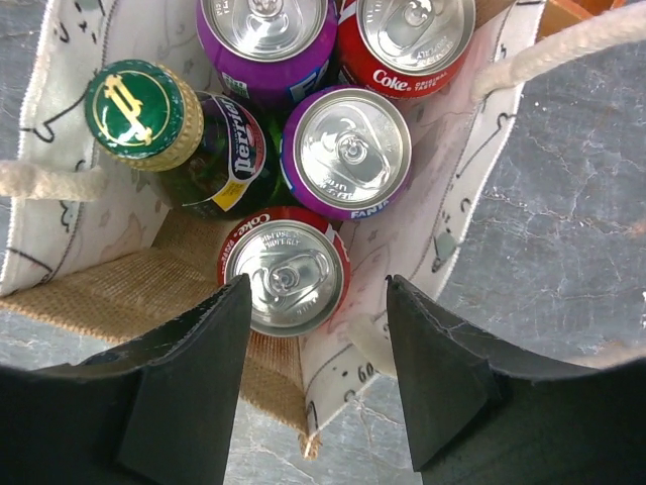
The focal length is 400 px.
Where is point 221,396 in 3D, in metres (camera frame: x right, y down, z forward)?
(-0.027, 0.041, 0.106)

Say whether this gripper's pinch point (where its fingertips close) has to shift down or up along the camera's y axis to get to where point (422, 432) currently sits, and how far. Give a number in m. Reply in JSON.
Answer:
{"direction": "down", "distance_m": 0.031}

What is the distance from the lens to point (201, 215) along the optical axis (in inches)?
7.13

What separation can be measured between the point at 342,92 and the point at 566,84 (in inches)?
8.93

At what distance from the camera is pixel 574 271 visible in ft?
1.035

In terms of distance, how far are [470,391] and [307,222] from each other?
11.7cm

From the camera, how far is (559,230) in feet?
1.021

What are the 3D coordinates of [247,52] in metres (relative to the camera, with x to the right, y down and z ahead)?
(-0.032, -0.083, 0.169)

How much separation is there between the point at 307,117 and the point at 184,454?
5.41 inches

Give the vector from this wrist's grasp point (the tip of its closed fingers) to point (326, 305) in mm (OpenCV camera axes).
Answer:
(3, 11, 29)

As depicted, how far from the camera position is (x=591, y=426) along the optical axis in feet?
0.142

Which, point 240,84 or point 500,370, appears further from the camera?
point 240,84

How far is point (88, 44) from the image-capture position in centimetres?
14.1

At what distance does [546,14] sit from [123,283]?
305 mm

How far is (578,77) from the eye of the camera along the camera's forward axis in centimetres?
30.1

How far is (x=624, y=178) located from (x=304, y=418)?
0.319m

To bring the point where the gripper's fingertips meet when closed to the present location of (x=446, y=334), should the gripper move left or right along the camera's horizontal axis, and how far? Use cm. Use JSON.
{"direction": "right", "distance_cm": 3.0}

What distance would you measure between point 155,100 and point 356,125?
0.320 ft

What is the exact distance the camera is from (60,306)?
139 millimetres

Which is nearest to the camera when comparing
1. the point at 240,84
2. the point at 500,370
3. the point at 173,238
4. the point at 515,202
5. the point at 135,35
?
the point at 500,370

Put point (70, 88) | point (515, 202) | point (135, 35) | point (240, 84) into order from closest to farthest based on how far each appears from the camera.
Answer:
point (70, 88) → point (135, 35) → point (240, 84) → point (515, 202)

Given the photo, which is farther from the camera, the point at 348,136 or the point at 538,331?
the point at 538,331

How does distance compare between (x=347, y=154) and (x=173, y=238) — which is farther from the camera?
(x=173, y=238)

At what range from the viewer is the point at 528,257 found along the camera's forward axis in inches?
12.23

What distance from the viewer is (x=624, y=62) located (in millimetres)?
303

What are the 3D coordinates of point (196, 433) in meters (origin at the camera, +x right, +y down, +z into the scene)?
(-0.027, 0.041, 0.085)

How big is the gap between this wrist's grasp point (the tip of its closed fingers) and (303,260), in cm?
2.8
